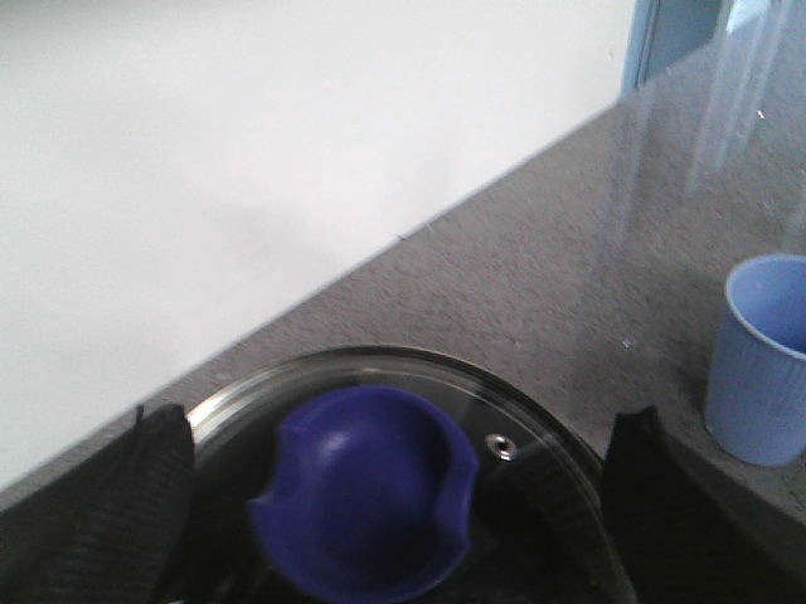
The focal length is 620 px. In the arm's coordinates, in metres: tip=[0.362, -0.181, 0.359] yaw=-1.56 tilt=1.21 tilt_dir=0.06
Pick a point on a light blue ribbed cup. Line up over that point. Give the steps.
Light blue ribbed cup: pixel (757, 386)
Going straight down, the gripper lands at: (418, 569)
Offset right in the picture ≈ 0.165 m
Offset up in the picture ≈ 0.135 m
Picture right, in the arm's axes = (cos(yaw), sin(yaw)) = (cos(-1.56), sin(-1.56)) = (0.011, -1.000)
Picture up, in the arm's axes = (-sin(yaw), cos(yaw)) = (1.000, 0.011)
Move = offset right * picture right + offset up * picture up = 0.165 * (0.011, -1.000) + 0.135 * (1.000, 0.011) = (0.137, -0.164) m
Goal = tip + move = (0.362, -0.181) + (0.137, -0.164) = (0.499, -0.345) m
Distance to move = sqrt(0.137^2 + (-0.164)^2) = 0.214 m
Lined up before the move (within 0.02 m)? 0.214 >= 0.02, so no
